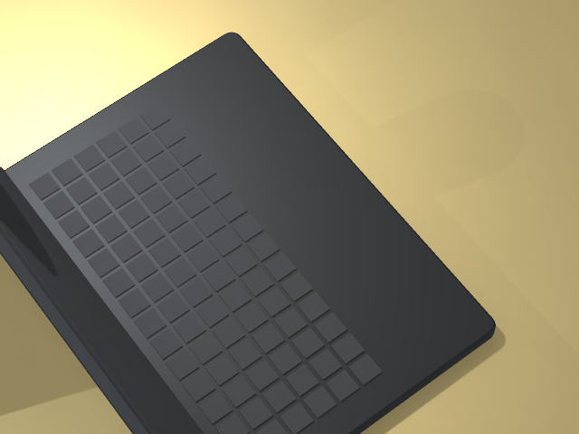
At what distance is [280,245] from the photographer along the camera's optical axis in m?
1.021

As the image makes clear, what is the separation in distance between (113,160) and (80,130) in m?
0.037

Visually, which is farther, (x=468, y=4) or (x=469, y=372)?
(x=468, y=4)

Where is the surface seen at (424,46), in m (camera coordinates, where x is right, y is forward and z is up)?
(0.102, 1.111, 0.129)

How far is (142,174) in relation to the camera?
1048 millimetres

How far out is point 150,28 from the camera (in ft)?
3.684

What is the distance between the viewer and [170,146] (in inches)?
41.70

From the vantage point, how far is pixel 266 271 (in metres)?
1.012

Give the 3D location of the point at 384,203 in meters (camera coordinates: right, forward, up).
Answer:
(0.066, 1.035, 0.009)

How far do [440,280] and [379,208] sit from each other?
2.72 inches

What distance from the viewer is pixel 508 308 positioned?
3.309 feet

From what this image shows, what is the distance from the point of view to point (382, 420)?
3.190 ft

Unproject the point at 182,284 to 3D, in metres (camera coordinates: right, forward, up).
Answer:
(-0.073, 1.008, -0.046)

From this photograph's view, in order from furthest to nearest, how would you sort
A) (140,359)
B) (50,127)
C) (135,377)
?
(50,127) > (140,359) > (135,377)

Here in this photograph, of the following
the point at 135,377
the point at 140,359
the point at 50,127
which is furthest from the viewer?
the point at 50,127

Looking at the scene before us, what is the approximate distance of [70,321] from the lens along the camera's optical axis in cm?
80.5

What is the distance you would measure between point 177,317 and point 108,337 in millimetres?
115

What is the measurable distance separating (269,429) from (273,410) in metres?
0.014

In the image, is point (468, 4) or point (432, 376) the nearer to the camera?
point (432, 376)

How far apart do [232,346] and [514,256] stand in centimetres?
20.8

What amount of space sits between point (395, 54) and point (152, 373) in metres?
0.323

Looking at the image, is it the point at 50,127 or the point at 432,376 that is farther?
the point at 50,127

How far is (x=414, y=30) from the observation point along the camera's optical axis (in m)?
1.118
